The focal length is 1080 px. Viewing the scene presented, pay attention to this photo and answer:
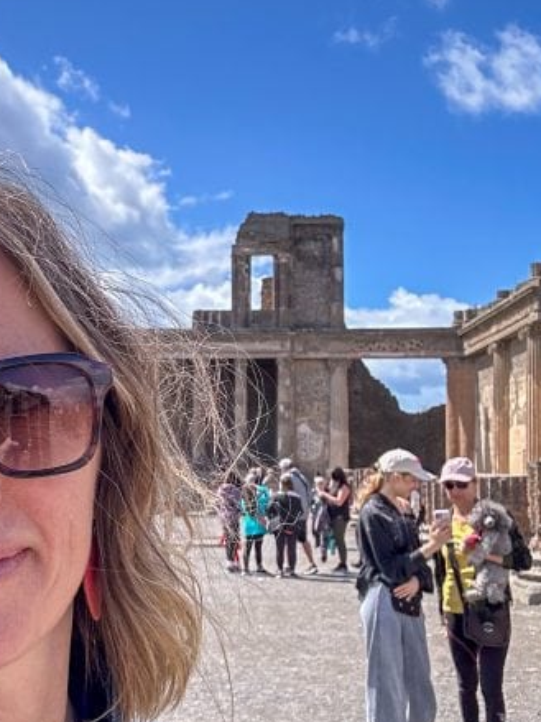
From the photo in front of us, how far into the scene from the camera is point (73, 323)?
54.1 inches

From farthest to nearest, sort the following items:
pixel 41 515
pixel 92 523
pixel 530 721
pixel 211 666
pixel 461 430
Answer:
pixel 461 430 → pixel 211 666 → pixel 530 721 → pixel 92 523 → pixel 41 515

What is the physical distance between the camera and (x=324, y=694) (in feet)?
26.2

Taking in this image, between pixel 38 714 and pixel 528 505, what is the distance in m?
14.7

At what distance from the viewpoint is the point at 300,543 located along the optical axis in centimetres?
2102

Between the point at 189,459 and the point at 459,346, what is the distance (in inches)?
1163

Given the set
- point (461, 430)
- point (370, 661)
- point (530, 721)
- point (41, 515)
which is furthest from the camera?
point (461, 430)

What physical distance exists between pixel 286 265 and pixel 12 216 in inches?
1417

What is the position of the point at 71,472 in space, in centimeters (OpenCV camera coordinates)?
(-25, 14, 134)

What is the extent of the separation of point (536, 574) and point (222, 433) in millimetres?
12173

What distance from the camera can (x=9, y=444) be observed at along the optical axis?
1.28m

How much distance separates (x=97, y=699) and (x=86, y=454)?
0.38m

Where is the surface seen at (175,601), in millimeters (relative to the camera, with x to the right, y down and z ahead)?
(-143, 358, 1593)

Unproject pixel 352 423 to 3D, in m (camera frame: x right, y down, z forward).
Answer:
(3.10, 2.46, 42.71)

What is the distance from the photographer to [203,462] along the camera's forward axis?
2.18m

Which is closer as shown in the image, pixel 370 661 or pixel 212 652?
pixel 370 661

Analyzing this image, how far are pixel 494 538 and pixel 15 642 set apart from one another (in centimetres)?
530

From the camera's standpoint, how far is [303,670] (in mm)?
8919

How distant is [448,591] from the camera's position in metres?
6.29

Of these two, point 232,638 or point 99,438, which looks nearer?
point 99,438

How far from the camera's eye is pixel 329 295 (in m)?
37.8

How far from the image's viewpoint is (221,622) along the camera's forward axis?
1901 mm

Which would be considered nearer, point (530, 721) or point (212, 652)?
point (530, 721)
